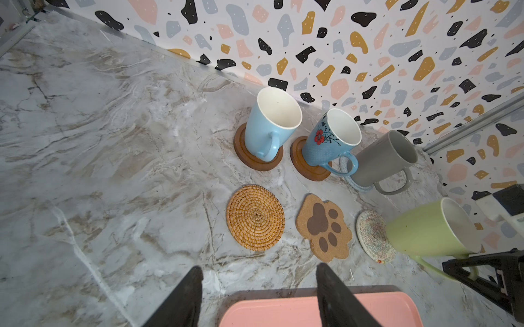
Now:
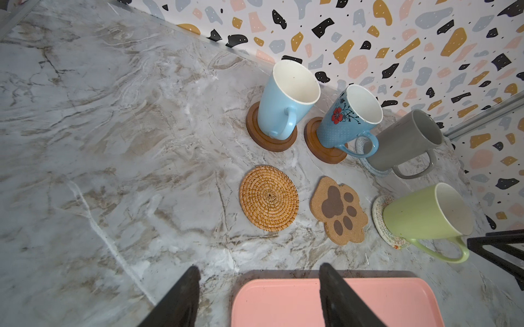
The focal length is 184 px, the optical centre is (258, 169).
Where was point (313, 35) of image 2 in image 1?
[297, 60]
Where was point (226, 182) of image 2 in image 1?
[213, 203]
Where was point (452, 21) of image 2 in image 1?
[421, 51]
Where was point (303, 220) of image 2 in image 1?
[289, 238]
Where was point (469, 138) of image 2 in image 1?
[445, 153]
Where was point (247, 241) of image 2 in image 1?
[234, 262]
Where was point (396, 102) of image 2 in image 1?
[377, 120]
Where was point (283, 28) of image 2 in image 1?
[269, 54]
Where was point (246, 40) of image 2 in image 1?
[234, 64]
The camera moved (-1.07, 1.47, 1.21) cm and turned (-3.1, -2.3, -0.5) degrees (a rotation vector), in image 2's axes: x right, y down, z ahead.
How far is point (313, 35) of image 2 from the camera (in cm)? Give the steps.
Match in image 1: (297, 60)
Lens distortion: small, but non-square pixels can throw off triangulation
Estimated depth ≈ 43.1 cm
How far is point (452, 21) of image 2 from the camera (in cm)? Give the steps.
Match in image 1: (421, 51)
Lens distortion: small, but non-square pixels can throw off triangulation
Estimated depth ≈ 40.0 cm
